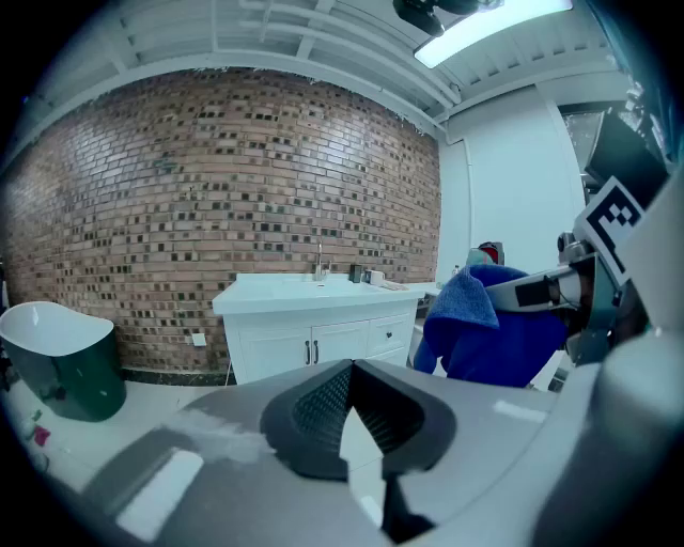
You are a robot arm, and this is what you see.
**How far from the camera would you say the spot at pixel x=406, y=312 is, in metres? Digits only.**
0.875

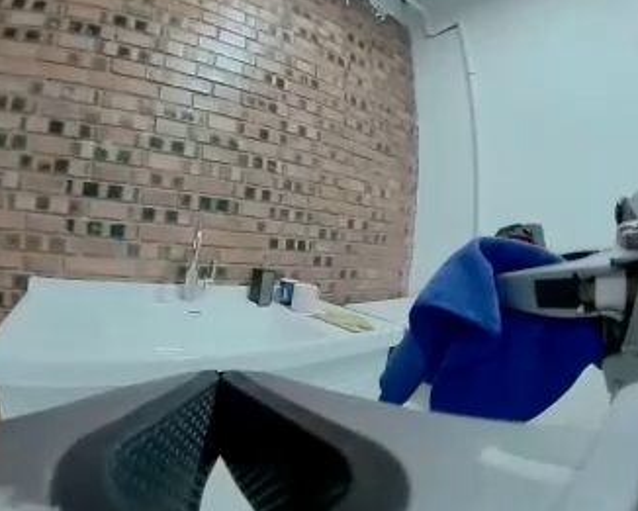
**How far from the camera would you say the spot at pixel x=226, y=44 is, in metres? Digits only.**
0.921

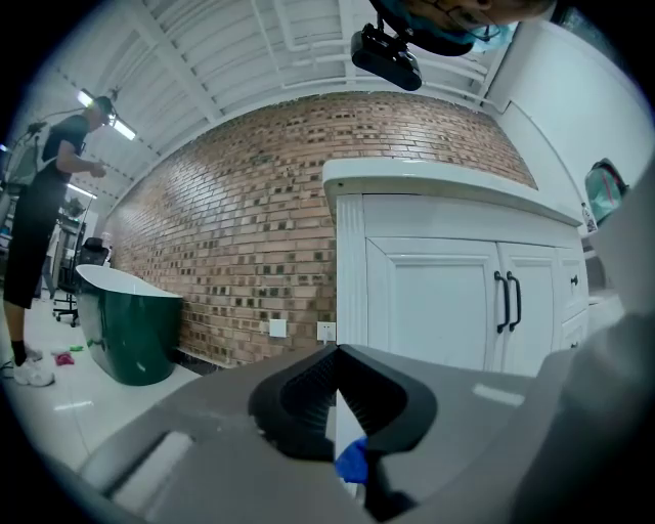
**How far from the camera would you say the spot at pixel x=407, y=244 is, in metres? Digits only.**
0.250

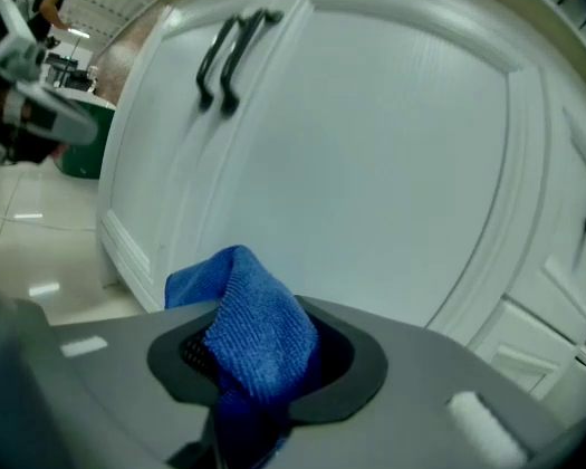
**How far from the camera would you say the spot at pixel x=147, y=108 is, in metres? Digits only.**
0.158

